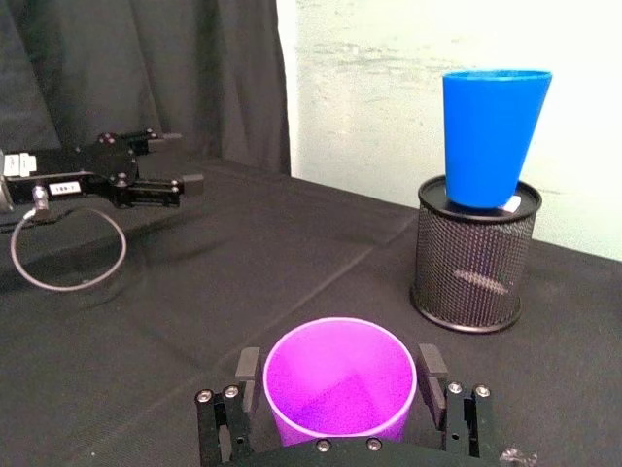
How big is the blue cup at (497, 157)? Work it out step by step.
True size ≈ 9.2 cm
Edges: (497, 70), (497, 206)
Apparent size = 206 − 70 = 136 px
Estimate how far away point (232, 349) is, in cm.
28.7
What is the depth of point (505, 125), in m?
0.221
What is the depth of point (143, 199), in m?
0.332
